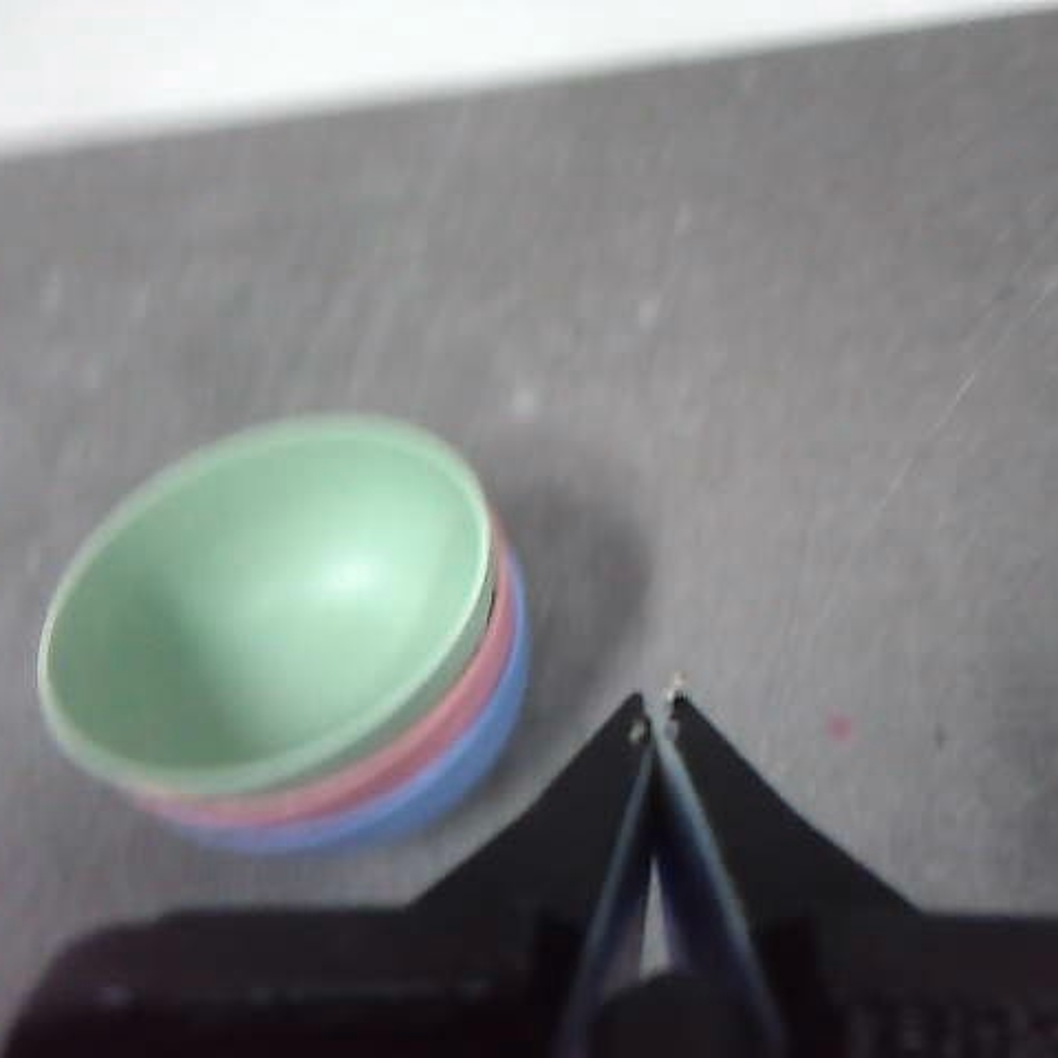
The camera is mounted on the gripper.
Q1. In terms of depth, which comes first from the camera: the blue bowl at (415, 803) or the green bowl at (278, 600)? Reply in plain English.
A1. Comparing the blue bowl at (415, 803) and the green bowl at (278, 600), the smaller distance from the camera belongs to the blue bowl.

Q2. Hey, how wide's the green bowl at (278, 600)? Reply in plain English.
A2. The estimated width of the green bowl at (278, 600) is 14.8 cm.

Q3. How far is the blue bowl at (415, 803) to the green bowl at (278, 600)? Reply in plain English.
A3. distance from the blue bowl at (415, 803) to the green bowl at (278, 600) is roughly 13.2 cm

